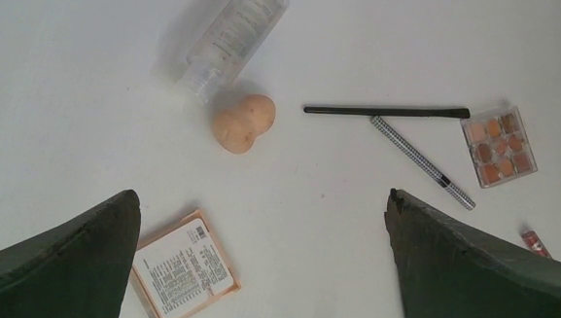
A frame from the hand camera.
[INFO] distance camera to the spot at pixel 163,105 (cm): 33
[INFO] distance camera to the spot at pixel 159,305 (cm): 30
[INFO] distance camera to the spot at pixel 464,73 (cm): 43
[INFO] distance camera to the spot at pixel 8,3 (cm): 31
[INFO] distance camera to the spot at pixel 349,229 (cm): 37
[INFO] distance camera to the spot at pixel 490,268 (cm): 8
